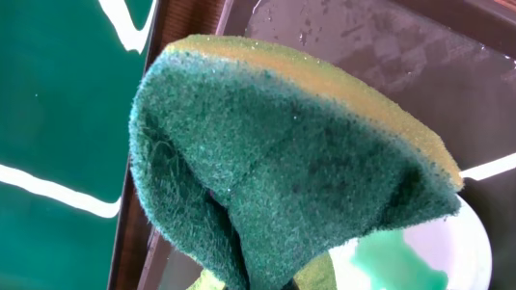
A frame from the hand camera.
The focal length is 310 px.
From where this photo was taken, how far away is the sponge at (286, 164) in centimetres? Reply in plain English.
Approximately 6.3 cm.
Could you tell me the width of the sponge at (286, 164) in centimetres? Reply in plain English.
Around 5.5 cm across.
